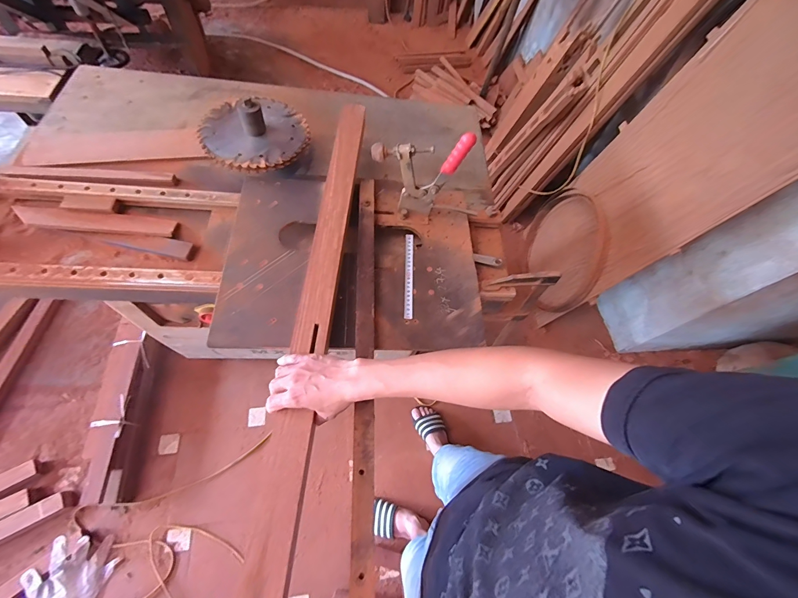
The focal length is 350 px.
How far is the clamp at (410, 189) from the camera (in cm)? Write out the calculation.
Edge pixels: (370, 148), (472, 148)
Actual size ≈ 19.9 cm
Size in the image = 472 − 370 = 102 px
Depth = focal length × actual size ÷ size in the image = 350 × 19.9 ÷ 102 = 68.3 cm
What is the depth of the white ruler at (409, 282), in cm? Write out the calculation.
Edge pixels: (409, 233), (408, 320)
Actual size ≈ 17.8 cm
Size in the image = √((409 − 408)² + (320 − 233)²) = 87 px
Depth = focal length × actual size ÷ size in the image = 350 × 17.8 ÷ 87 = 71.6 cm
